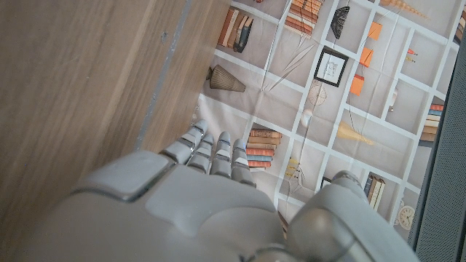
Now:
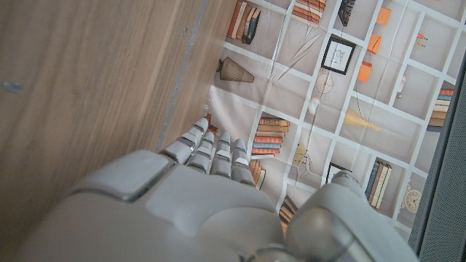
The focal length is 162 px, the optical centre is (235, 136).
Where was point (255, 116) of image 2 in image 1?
[246, 126]
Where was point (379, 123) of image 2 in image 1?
[372, 137]
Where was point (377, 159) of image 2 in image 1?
[370, 173]
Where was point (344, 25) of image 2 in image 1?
[337, 37]
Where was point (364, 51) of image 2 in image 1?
[356, 64]
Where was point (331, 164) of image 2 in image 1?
[324, 179]
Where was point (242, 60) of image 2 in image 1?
[233, 68]
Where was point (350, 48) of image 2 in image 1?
[343, 60]
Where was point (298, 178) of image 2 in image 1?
[290, 193]
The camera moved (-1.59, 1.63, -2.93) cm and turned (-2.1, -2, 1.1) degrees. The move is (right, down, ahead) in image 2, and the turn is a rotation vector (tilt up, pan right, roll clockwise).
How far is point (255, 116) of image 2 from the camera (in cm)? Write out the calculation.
Match in image 1: (246, 126)
Lens distortion: small
Corrected for the turn = (246, 126) rotated by (2.1, 2, -1.1) degrees = (251, 120)
Parallax in x = 251 - 255 = -4 px, too small to triangulate
Estimated depth ≈ 57.0 cm
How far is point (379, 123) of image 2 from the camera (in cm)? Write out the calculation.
Match in image 1: (372, 137)
Lens distortion: small
Corrected for the turn = (372, 137) rotated by (2.1, 2, -1.1) degrees = (382, 128)
Parallax in y = 128 - 123 = 5 px, too small to triangulate
Estimated depth ≈ 59.1 cm
